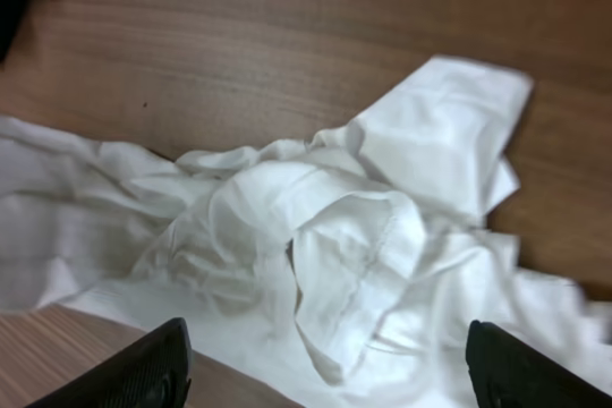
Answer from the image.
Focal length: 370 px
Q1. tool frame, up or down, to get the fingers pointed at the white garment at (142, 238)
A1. Down

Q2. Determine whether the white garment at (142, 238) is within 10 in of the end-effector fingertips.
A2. Yes

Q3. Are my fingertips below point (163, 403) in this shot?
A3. No

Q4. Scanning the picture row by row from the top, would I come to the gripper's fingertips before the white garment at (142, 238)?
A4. No

